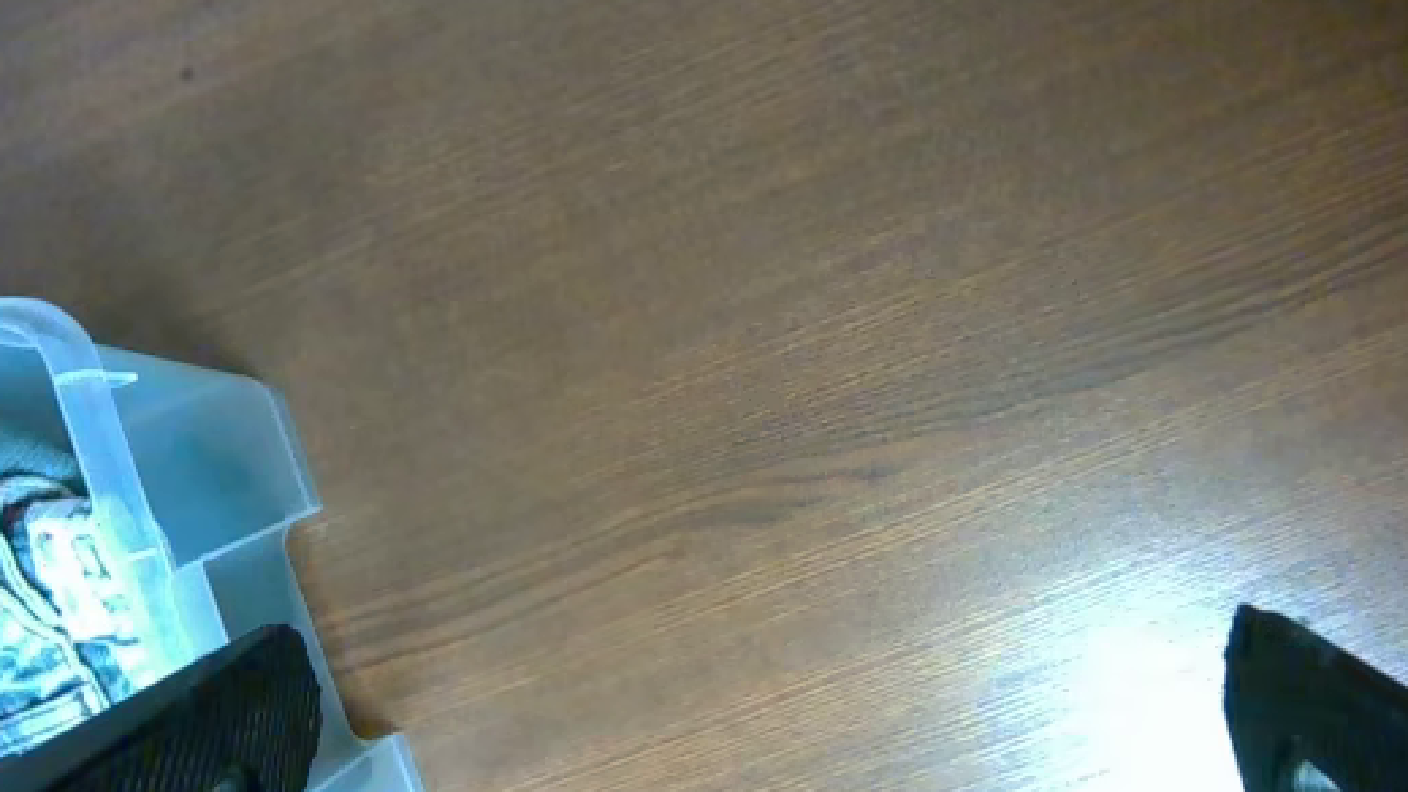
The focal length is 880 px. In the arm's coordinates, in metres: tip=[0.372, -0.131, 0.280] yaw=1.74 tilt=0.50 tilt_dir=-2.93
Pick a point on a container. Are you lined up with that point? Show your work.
Container: pixel (177, 432)
Going straight down, the gripper lands at: (752, 478)
Gap right in the image ≈ -0.193 m
Gap up in the image ≈ 0.021 m
Image right, in the arm's axes = (cos(yaw), sin(yaw)) = (cos(1.74), sin(1.74)) = (-0.168, 0.986)
Image up, in the arm's axes = (-sin(yaw), cos(yaw)) = (-0.986, -0.168)
Move = gap right × image right + gap up × image up = -0.193 × (-0.168, 0.986) + 0.021 × (-0.986, -0.168) = (0.012, -0.194) m
Target = tip + move = (0.372, -0.131) + (0.012, -0.194) = (0.384, -0.325) m
Distance to move = √(0.012² + (-0.194)²) = 0.194 m
Lined up (within 0.02 m)? 0.194 ≥ 0.02, so no
